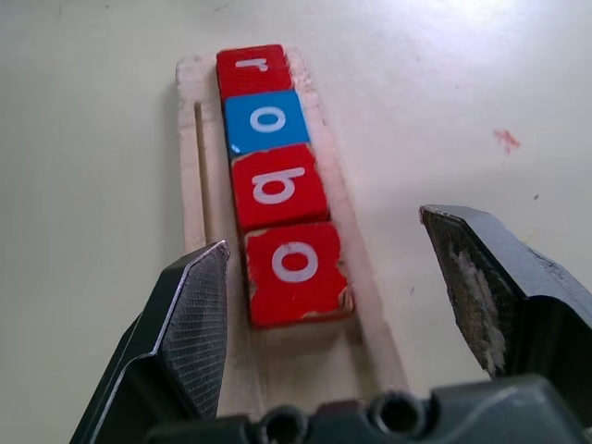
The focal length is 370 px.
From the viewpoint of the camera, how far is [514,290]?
62 millimetres

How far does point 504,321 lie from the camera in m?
0.07

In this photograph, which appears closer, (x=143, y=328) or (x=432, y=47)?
(x=143, y=328)

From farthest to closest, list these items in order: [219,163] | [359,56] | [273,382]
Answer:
[359,56] → [219,163] → [273,382]

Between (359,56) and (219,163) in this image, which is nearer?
(219,163)

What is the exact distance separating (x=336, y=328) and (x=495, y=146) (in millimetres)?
115

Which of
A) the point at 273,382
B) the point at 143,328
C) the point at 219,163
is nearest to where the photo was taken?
the point at 143,328

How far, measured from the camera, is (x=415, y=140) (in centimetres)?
16.2

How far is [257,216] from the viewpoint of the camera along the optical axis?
124 millimetres

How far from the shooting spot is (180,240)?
0.13m

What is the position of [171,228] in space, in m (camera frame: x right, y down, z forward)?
(-0.042, 0.002, 0.129)

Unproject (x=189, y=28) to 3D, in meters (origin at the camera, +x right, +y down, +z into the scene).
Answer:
(-0.052, -0.099, 0.184)

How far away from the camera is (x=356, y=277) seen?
0.407ft

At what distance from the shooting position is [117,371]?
60 mm

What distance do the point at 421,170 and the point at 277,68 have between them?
7.7cm

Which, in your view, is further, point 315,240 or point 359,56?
point 359,56

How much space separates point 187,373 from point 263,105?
11.2 centimetres

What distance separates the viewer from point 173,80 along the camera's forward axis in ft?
0.54

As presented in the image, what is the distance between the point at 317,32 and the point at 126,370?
18.7 centimetres

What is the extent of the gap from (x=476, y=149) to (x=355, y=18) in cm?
10.0

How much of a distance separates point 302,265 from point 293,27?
141 mm

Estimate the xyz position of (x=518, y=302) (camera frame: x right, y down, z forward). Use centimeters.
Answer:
(3.9, 1.4, 6.1)

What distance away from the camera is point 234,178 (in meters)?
0.13
